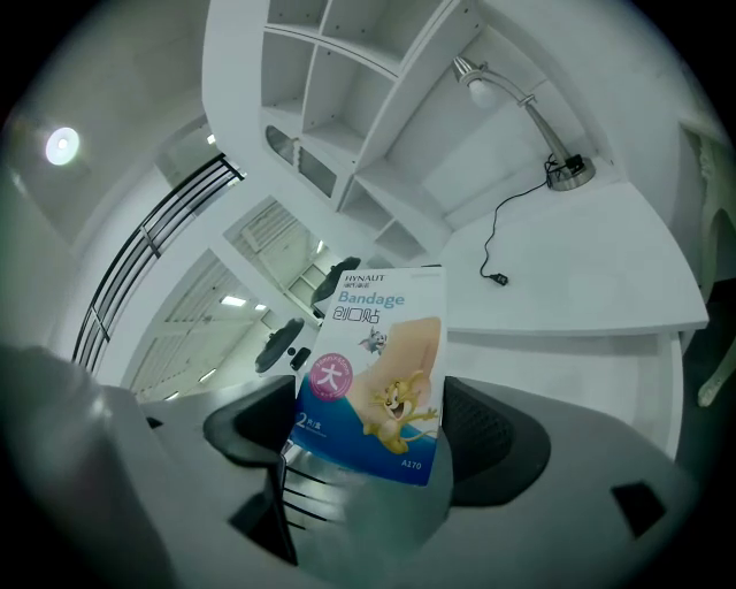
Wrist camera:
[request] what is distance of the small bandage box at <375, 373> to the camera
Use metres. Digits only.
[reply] 0.079
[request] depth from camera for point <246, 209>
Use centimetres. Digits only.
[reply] 169.3
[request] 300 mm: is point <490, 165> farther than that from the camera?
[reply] yes
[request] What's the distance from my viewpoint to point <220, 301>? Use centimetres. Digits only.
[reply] 252.5
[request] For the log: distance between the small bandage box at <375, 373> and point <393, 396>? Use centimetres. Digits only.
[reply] 1.4
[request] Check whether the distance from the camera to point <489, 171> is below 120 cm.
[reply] yes
